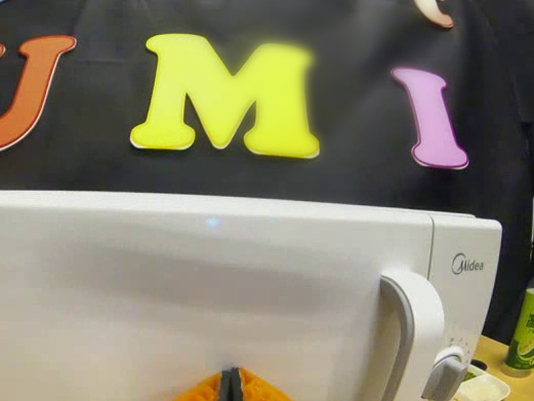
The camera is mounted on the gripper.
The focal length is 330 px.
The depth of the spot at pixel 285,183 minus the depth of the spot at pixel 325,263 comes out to 40.3 cm.
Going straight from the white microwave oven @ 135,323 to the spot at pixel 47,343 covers 4.2 cm.
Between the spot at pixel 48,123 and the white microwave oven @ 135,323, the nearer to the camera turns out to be the white microwave oven @ 135,323.
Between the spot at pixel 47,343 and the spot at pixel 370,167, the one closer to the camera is the spot at pixel 47,343.
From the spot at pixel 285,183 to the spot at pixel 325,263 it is 40.8 cm.
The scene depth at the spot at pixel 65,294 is 10.4 cm.
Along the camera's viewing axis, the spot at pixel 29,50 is 44.1 cm out.
